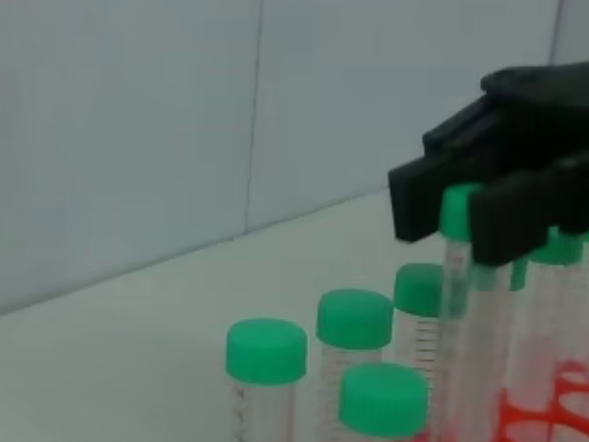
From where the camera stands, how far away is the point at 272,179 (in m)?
0.775

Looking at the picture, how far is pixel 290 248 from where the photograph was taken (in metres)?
0.747

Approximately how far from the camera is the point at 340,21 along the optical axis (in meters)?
0.785

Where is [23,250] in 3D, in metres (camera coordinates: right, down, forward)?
(-0.139, 0.015, 0.621)

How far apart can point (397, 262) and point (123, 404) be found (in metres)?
0.257

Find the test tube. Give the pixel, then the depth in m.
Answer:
(457, 414), 0.330 m

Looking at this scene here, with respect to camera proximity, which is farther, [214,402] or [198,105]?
[198,105]

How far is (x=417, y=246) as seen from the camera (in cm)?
77.2

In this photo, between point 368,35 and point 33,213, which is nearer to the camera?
point 33,213

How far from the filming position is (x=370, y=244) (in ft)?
2.520

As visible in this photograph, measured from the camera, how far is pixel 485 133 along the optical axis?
34.7cm

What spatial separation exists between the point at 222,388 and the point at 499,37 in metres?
0.485

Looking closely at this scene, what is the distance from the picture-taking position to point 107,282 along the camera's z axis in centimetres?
67.1

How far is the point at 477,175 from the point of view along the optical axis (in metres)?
0.343

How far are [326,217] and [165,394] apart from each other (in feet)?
0.967

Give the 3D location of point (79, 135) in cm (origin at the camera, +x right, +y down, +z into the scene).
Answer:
(-11.2, -4.5, 63.3)

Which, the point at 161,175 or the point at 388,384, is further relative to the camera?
the point at 161,175

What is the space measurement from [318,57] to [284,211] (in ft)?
0.327
